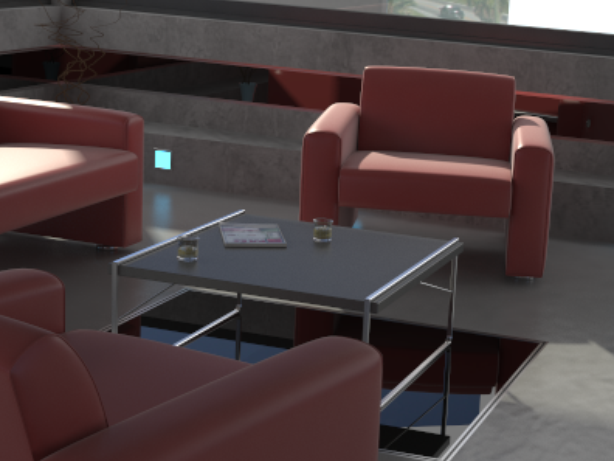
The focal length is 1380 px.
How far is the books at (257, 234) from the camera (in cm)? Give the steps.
Edge pixels: (220, 235), (283, 235)
True size: about 24.2 cm
Apparent size = 283 - 220 = 63 px
Distance from the camera = focal length * true size / apparent size = 1380 * 24.2 / 63 = 530.1 cm
